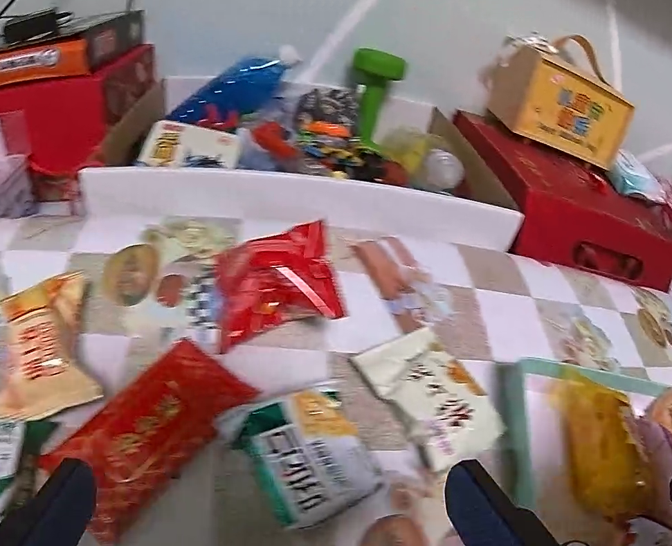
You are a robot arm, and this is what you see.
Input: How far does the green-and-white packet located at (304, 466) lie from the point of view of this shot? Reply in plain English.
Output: The green-and-white packet located at (304, 466) appears at a camera distance of 7.0 inches.
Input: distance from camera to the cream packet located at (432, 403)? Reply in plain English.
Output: In this image, the depth of the cream packet located at (432, 403) is roughly 9.0 inches.
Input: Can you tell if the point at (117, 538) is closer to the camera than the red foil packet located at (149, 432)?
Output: yep
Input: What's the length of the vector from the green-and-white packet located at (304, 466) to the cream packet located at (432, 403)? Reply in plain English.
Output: The segment joining the green-and-white packet located at (304, 466) and the cream packet located at (432, 403) has a length of 3.4 inches.
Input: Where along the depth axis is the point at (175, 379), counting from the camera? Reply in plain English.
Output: The depth of the point at (175, 379) is 8.5 inches.
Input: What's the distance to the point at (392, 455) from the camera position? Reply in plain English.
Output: The depth of the point at (392, 455) is 8.6 inches.
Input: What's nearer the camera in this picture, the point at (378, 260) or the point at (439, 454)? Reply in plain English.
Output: Comparing how far the point at (378, 260) and the point at (439, 454) are from the camera, the nearer is the point at (439, 454).
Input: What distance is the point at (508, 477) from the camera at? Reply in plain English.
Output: The point at (508, 477) has a depth from the camera of 8.6 inches.
